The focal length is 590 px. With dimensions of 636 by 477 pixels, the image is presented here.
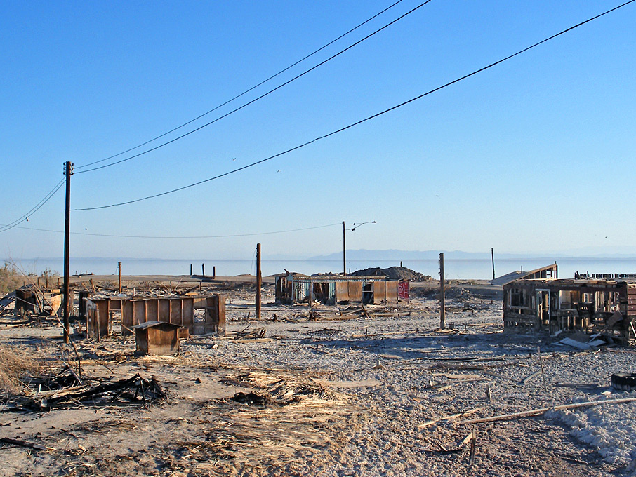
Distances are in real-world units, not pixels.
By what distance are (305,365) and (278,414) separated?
696cm

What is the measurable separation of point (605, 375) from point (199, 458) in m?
11.9

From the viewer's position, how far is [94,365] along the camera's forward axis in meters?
16.9

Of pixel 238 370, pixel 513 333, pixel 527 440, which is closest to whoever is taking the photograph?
pixel 527 440

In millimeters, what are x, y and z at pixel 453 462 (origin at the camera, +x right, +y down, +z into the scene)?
(1972, 3276, 8527)

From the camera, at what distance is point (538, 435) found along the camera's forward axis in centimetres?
990

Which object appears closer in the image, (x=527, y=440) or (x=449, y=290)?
(x=527, y=440)

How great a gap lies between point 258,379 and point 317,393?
2508 millimetres

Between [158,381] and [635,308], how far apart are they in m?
16.8

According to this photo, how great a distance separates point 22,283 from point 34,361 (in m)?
42.2

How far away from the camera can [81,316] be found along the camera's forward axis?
90.3 ft

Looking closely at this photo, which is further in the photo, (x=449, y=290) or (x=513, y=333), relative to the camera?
(x=449, y=290)

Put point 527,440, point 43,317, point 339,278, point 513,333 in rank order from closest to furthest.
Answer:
1. point 527,440
2. point 513,333
3. point 43,317
4. point 339,278

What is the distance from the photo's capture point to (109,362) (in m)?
17.4

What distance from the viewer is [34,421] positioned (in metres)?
10.3

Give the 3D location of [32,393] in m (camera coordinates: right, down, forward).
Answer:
(-5.98, 3.26, 12.39)

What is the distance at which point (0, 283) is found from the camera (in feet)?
170

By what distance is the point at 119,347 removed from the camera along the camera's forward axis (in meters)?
20.9

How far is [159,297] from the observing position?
24.1 m

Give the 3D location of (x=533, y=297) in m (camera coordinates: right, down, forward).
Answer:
(9.30, 2.57, 25.21)

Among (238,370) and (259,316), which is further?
(259,316)

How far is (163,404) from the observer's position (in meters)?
11.8

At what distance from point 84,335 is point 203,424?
51.0 feet
